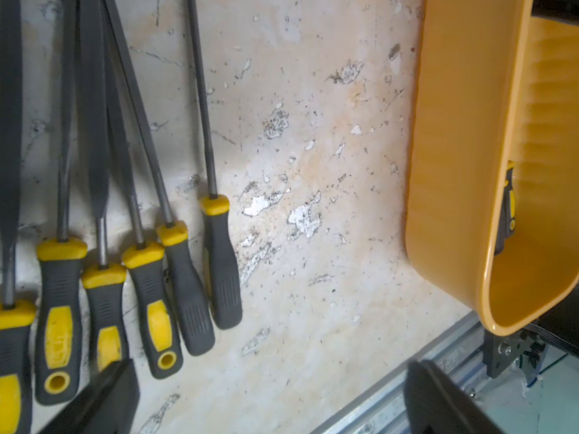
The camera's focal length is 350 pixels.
- Distance of the black-and-yellow handle at (6, 404) from the gripper fingertips? [m] No need to be exact.
- Around 0.11m to the black-and-yellow handle at (6, 404).
